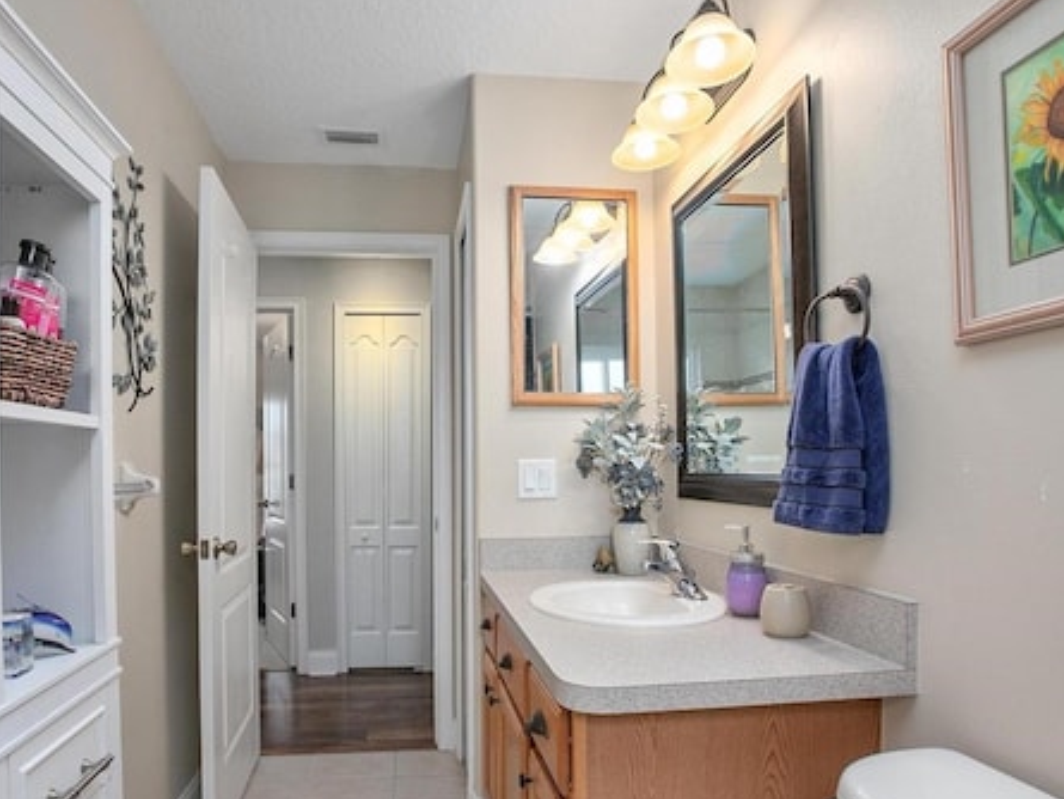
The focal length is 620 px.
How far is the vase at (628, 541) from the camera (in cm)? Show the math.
Endpoints: (631, 506), (629, 576)
Real span: about 20.8 cm
Apparent span = sqrt((631 - 629)^2 + (576 - 506)^2) = 70 px
Distance = focal length * real span / apparent span = 620 * 20.8 / 70 = 184.2 cm
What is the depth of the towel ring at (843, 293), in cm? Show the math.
Endpoints: (801, 320), (871, 320)
Real span: about 12.8 cm
Apparent span = 871 - 801 = 70 px
Distance = focal length * real span / apparent span = 620 * 12.8 / 70 = 113.4 cm
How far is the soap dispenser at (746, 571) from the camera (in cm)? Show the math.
Endpoints: (749, 527), (727, 610)
Real span: about 18.7 cm
Apparent span = sqrt((749 - 727)^2 + (610 - 527)^2) = 86 px
Distance = focal length * real span / apparent span = 620 * 18.7 / 86 = 134.8 cm
